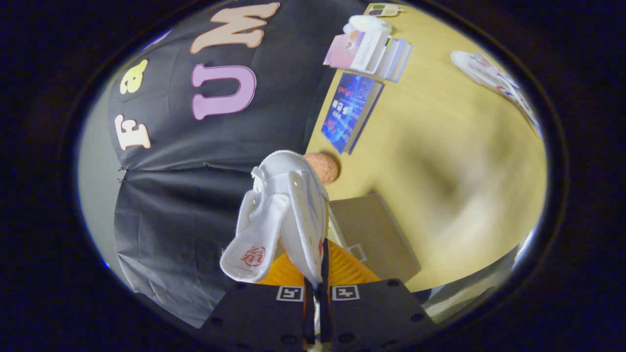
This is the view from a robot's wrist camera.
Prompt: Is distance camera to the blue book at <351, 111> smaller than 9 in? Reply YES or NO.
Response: NO.

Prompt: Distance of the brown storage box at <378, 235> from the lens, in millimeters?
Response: Approximately 304 mm.

